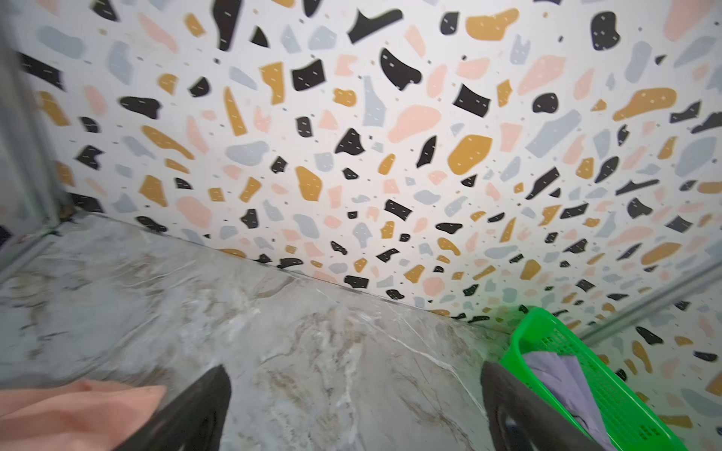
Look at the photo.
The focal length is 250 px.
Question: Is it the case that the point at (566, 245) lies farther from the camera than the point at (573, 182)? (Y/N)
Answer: Y

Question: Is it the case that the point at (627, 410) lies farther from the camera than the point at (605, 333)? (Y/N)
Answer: N

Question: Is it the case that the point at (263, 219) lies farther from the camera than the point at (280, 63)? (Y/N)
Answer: Y

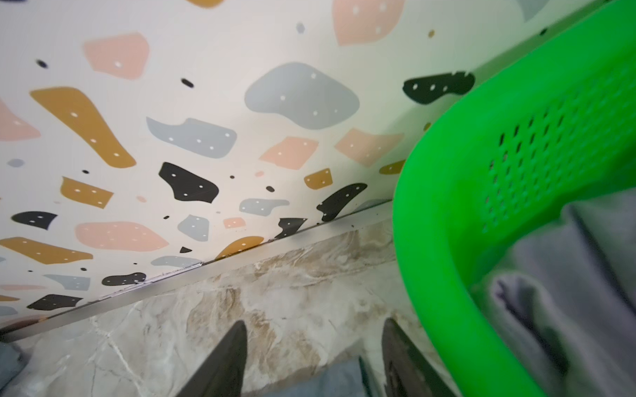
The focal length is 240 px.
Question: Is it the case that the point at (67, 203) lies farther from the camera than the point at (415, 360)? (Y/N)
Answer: Y

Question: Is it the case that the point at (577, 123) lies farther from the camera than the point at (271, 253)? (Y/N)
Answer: N

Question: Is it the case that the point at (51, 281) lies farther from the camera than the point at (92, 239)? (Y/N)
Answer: Y

